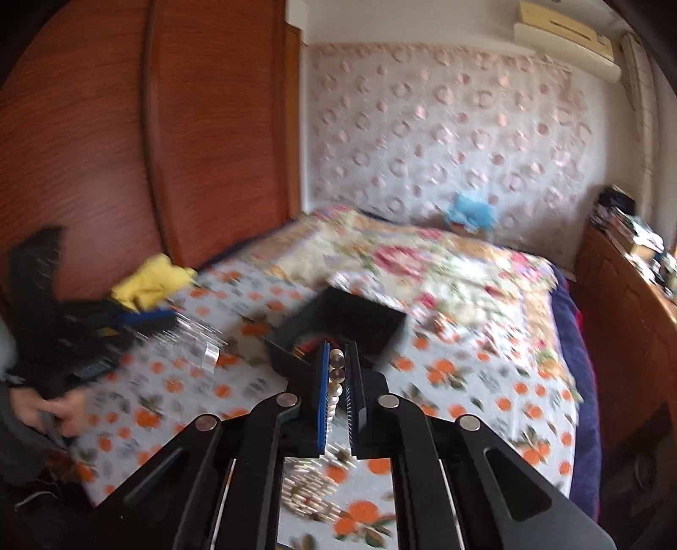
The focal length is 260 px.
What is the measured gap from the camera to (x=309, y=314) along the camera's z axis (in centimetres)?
35.5

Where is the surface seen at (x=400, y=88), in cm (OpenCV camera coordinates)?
(47.7, -149.3, 152.1)

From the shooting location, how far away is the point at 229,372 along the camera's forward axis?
30.4cm

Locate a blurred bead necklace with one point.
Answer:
(337,372)

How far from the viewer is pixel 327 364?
10.1cm

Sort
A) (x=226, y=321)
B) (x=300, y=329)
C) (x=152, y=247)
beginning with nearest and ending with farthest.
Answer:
(x=300, y=329) → (x=226, y=321) → (x=152, y=247)

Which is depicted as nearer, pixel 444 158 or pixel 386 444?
pixel 386 444

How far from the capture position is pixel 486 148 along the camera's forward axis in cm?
148.4

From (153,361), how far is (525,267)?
4.736 feet

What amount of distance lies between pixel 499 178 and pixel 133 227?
2201 millimetres

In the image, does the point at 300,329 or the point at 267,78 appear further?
the point at 267,78

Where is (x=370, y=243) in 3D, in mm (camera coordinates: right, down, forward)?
(165, -210, 1276)

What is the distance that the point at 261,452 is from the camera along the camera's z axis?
2.20 inches

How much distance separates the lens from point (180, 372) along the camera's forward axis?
295mm

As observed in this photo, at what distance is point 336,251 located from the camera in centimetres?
119.5

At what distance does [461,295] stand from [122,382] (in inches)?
40.00

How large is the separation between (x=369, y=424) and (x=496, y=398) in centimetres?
28.2

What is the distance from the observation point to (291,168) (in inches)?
83.55
